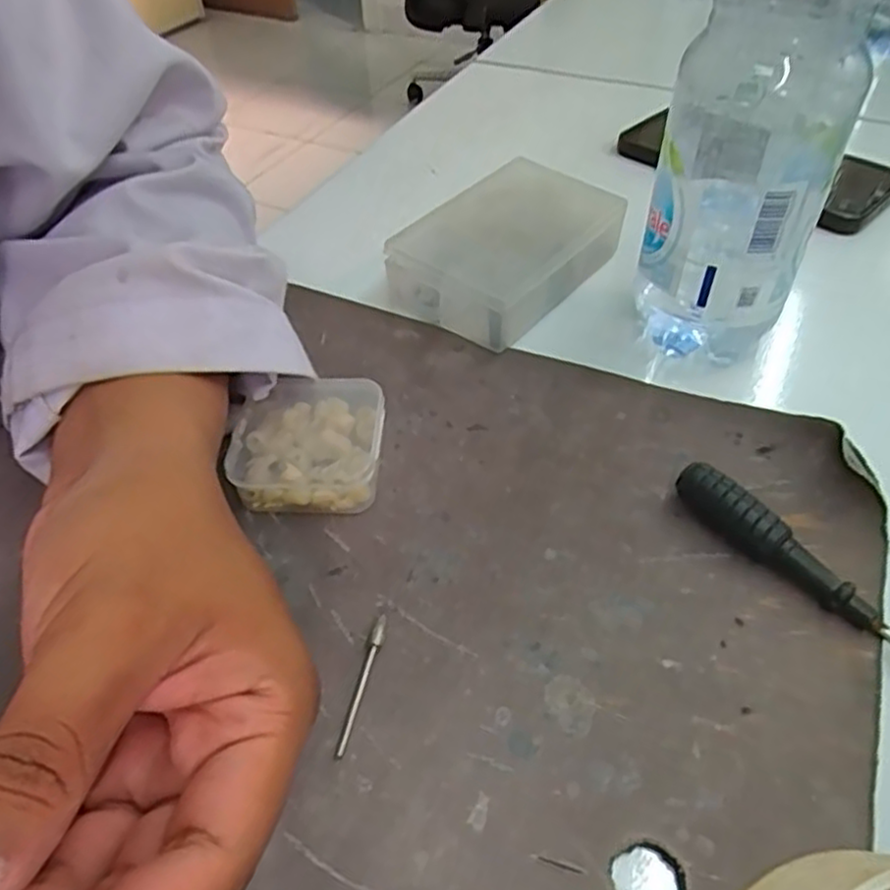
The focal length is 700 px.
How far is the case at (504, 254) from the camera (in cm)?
35.7
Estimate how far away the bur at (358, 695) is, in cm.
21.8
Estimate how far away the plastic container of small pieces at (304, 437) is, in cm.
27.7
